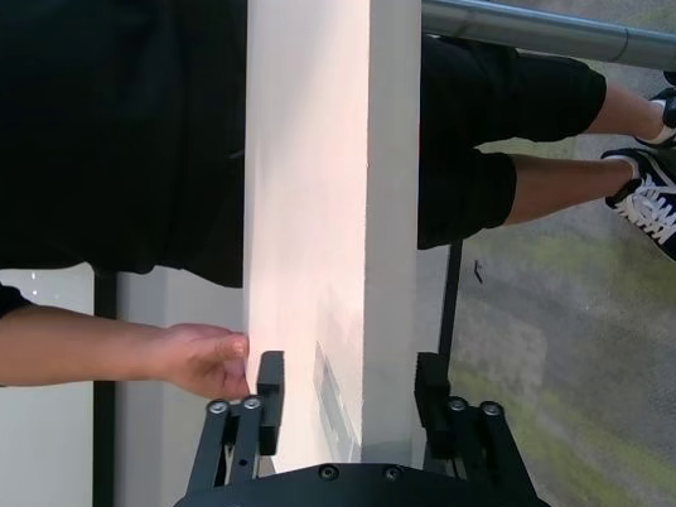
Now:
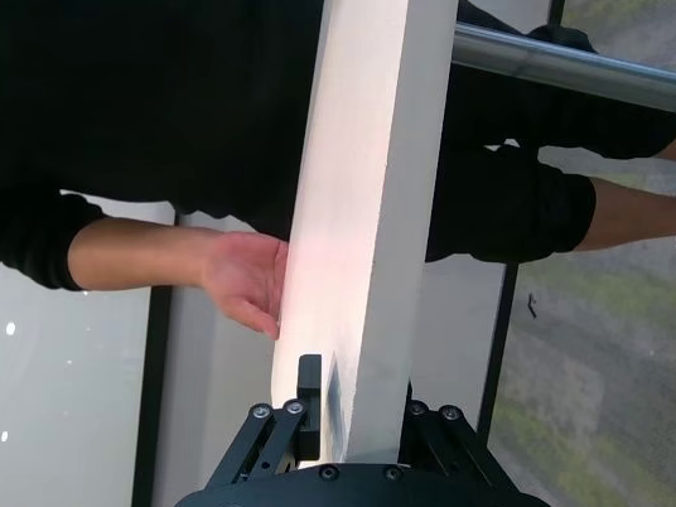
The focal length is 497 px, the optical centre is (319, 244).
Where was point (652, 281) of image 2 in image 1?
[585, 240]
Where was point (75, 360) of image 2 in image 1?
hidden
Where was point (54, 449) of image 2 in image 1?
[5, 456]
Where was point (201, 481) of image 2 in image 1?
[163, 471]
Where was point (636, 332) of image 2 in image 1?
[573, 289]
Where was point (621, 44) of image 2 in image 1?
[547, 10]
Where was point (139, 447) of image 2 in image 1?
[96, 444]
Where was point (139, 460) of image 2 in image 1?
[97, 458]
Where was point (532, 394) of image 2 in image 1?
[483, 356]
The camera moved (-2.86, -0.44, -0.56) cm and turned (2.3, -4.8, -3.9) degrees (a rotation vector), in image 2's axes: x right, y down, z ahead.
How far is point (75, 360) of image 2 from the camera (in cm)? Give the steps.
In image 1: hidden, so can't triangulate
Estimated depth ≈ 130.3 cm
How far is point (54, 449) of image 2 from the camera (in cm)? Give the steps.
In image 1: (5, 456)
Lens distortion: small
Corrected for the turn = (5, 456) rotated by (-2.3, 4.8, 3.9) degrees = (42, 449)
Disparity in x = 42 − 54 = -12 px
Pixels from centre = 42 − 319 = -277 px
Depth = (focal length × move right − pixels from centre × move ahead) ÷ disparity = (497 × (-2.86) − (-277) × (-0.56)) ÷ (-12) = (-1421.42 − 155.12) ÷ (-12) = -1576.54 ÷ (-12) = 131.4 cm
